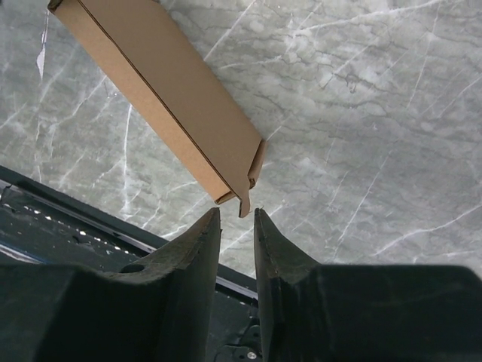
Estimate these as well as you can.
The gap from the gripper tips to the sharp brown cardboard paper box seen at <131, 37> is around 10.8cm.
